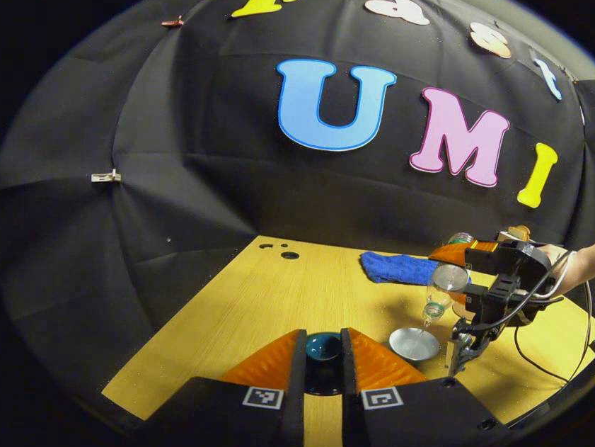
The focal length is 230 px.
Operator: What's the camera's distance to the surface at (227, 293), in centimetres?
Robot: 43 cm.
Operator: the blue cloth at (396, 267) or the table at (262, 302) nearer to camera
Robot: The table.
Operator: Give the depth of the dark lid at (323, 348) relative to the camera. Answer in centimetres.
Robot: 12 cm.
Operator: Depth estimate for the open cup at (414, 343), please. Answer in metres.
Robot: 0.27 m.
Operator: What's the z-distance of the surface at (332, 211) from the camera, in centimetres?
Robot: 69 cm.
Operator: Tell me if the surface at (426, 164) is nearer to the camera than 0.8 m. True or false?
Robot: True.
